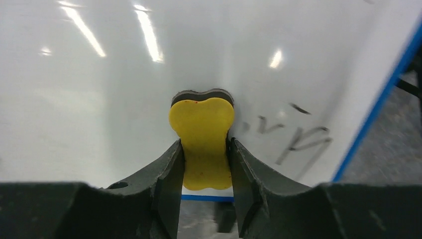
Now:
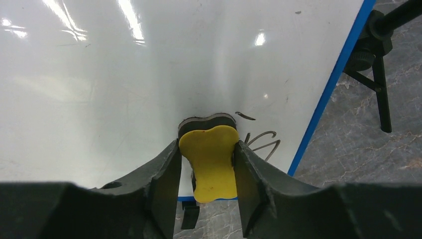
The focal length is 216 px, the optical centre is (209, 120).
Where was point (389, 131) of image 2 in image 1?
out of view
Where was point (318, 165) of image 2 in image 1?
[357, 173]
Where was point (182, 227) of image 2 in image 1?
[219, 230]
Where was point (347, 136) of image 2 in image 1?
[386, 144]
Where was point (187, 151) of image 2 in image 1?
moved
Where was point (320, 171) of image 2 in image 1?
[359, 179]
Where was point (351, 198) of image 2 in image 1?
on the gripper
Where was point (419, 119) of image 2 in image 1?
out of view
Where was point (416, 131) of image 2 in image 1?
out of view
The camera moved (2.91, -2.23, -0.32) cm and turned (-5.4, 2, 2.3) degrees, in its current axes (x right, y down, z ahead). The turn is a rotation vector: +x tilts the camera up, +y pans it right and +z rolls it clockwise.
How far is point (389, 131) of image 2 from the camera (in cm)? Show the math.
Same point in image 1: out of view, so can't triangulate
Depth ≈ 24.7 cm
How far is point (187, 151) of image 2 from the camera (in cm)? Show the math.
Same point in image 1: it moved, so can't triangulate
Depth ≈ 13.3 cm
